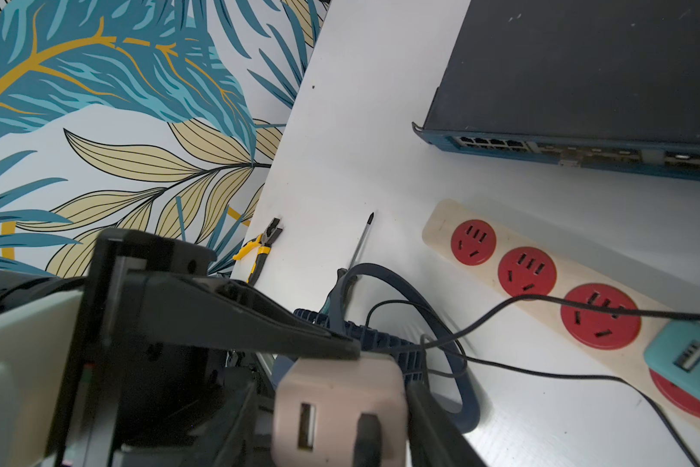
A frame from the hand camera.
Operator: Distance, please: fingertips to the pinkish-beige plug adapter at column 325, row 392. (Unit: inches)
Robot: The pinkish-beige plug adapter at column 325, row 392 is 0.4 inches away.
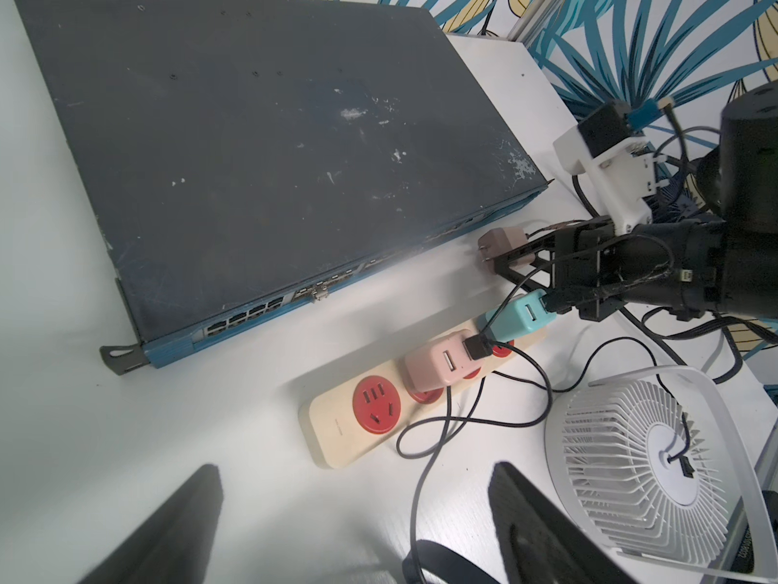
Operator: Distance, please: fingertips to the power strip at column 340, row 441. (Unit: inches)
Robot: The power strip at column 340, row 441 is 5.0 inches away.
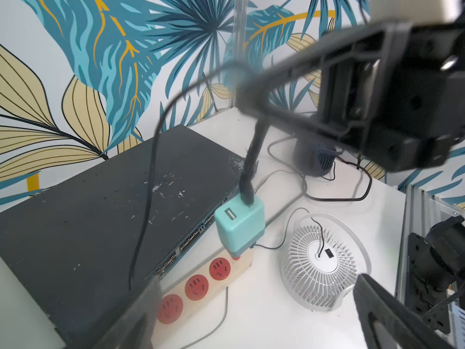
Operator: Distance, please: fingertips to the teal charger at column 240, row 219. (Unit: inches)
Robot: The teal charger at column 240, row 219 is 2.6 inches away.
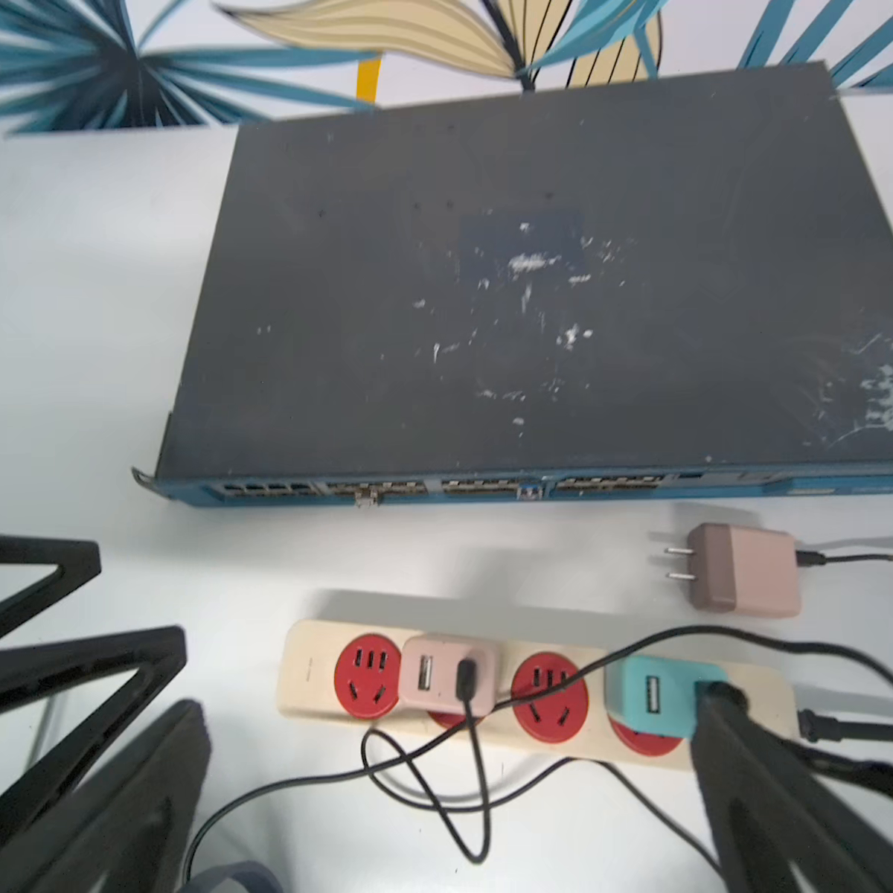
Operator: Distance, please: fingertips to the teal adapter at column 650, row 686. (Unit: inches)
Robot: The teal adapter at column 650, row 686 is 5.8 inches away.
